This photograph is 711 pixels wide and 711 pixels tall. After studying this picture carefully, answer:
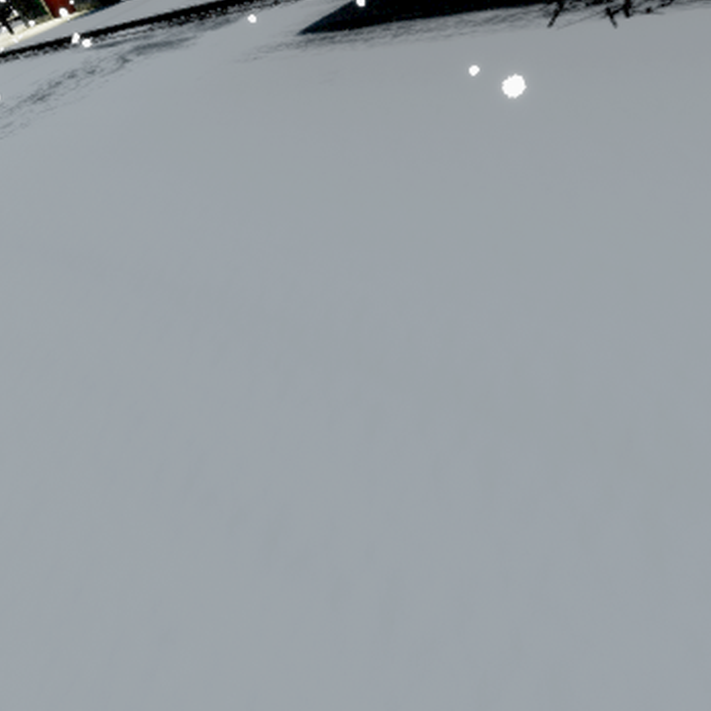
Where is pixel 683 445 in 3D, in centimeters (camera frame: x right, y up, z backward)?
(120, -32, -244)

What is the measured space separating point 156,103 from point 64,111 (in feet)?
10.9

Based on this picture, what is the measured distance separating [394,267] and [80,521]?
7.28ft

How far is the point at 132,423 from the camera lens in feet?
12.0

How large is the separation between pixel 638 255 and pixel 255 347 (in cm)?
215

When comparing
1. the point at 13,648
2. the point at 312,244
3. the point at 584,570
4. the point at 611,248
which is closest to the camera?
the point at 584,570

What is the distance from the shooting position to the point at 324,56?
340 inches

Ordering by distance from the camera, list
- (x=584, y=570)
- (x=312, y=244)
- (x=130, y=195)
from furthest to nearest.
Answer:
(x=130, y=195) → (x=312, y=244) → (x=584, y=570)

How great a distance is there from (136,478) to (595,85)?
4405 millimetres

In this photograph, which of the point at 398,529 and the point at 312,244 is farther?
the point at 312,244

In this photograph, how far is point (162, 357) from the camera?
4.12m

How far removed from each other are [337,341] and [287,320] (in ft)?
1.50

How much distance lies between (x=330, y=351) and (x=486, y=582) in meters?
1.61

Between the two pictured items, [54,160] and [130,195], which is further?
[54,160]

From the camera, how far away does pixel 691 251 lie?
10.5 ft

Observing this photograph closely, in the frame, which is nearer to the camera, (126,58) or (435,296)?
(435,296)

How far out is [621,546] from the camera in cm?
223

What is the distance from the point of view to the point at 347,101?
22.4ft

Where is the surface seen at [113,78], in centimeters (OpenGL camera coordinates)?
(-496, 570, -1306)

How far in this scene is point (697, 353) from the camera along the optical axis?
2729 mm

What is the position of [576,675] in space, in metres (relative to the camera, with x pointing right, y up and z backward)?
(0.65, -0.93, -1.99)

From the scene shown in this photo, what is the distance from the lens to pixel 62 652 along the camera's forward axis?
2.67 meters

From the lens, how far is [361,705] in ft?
6.99
